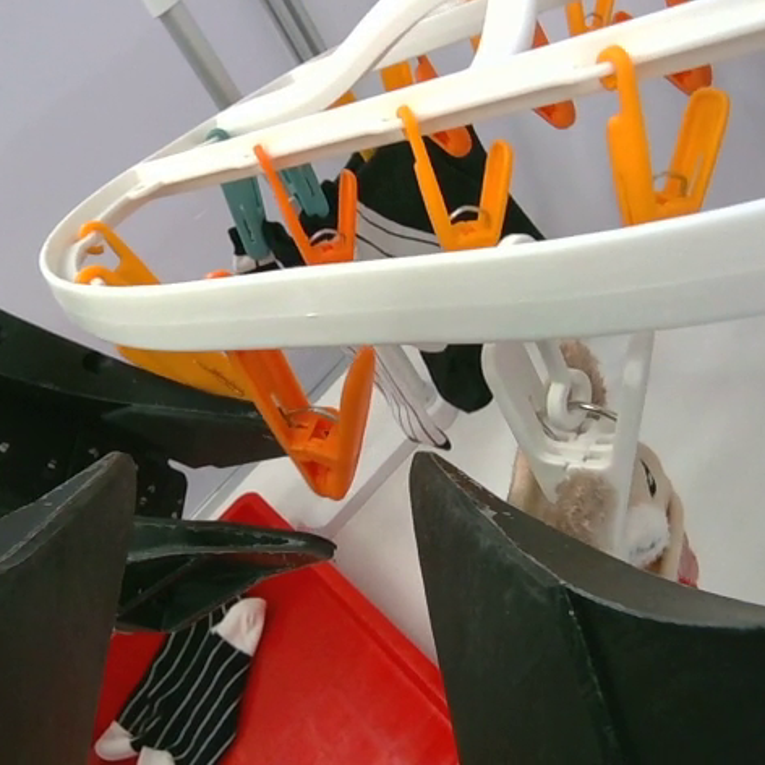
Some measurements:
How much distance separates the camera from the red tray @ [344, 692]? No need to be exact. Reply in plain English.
Roughly 51 centimetres.
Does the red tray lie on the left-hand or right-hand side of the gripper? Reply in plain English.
Right for the red tray.
